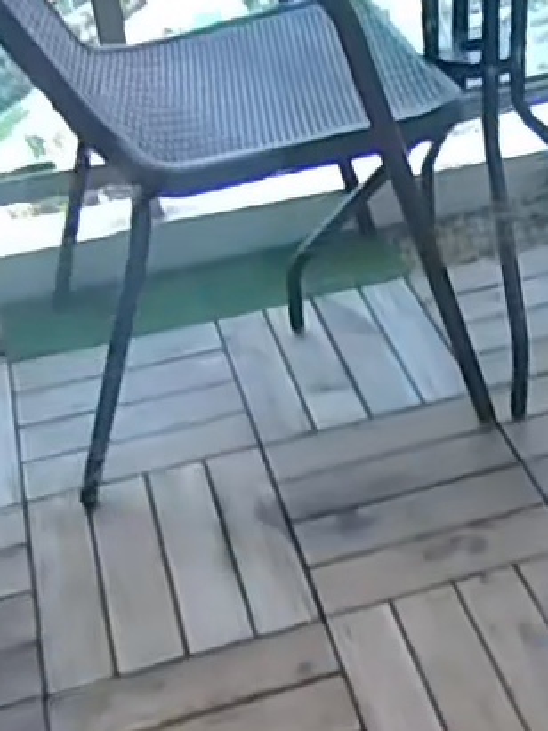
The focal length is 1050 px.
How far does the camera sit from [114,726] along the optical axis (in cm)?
101.4

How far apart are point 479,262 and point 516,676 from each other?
29.16 inches

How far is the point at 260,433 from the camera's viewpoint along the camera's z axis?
51.82 inches

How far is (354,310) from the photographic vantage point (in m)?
1.48

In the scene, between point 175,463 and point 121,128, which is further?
point 175,463

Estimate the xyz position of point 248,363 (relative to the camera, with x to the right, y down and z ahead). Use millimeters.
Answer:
(-32, 0, 1405)

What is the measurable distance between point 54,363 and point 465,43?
2.246ft

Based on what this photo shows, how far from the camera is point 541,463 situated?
121.5cm

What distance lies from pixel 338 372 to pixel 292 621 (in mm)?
404

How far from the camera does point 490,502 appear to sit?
1.18 meters

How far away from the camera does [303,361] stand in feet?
4.62

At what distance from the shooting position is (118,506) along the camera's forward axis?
1236 mm

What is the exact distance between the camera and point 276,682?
1033 millimetres

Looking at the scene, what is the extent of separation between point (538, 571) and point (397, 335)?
1.458ft

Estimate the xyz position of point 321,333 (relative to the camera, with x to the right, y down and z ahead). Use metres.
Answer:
(0.066, -0.042, 1.449)

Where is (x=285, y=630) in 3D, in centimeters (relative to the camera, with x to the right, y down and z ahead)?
(1.2, 27.6, 108.0)

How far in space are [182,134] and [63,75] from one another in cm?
16.3

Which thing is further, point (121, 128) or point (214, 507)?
point (214, 507)

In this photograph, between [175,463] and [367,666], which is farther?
[175,463]

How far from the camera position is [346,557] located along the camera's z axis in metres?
1.15

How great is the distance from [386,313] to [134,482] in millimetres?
445
